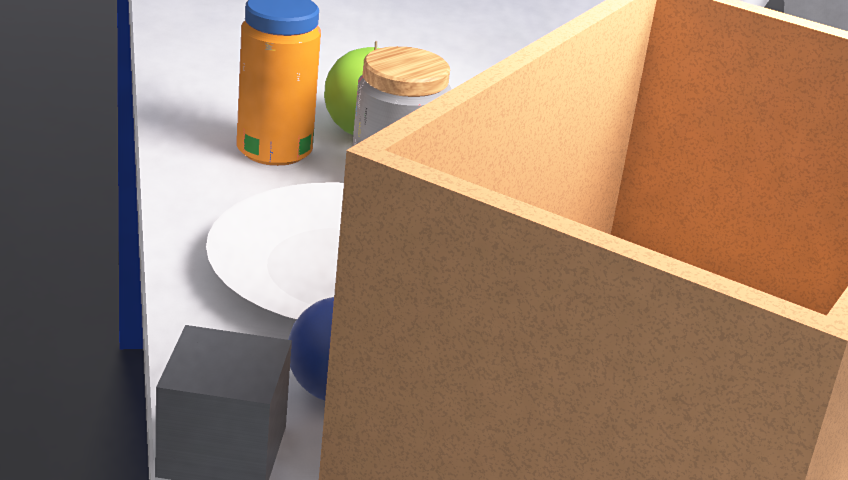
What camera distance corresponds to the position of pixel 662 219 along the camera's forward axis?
1.05 meters

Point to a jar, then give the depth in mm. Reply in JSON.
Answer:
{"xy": [278, 80], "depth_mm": 1113}

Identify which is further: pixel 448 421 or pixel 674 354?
pixel 448 421

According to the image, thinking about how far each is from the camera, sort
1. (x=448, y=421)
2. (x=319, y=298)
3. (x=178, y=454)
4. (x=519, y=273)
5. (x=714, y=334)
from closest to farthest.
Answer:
(x=714, y=334) < (x=519, y=273) < (x=448, y=421) < (x=178, y=454) < (x=319, y=298)

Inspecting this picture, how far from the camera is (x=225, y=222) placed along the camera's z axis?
3.382ft

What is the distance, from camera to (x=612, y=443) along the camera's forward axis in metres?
0.69

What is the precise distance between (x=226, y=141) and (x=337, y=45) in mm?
250

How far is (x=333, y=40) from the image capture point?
140.6cm

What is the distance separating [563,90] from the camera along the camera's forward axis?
0.89 metres

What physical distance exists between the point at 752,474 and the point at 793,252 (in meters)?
0.38

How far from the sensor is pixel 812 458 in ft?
2.07

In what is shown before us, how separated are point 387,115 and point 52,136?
182.7cm

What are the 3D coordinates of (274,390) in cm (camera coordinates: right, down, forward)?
(-8.4, 8.4, 78.3)

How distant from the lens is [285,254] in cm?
102.9

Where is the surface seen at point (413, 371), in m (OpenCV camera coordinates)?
(-0.006, 0.069, 0.737)

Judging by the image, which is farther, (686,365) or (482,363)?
(482,363)

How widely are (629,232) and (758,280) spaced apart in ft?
0.34

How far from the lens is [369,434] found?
77.3 centimetres
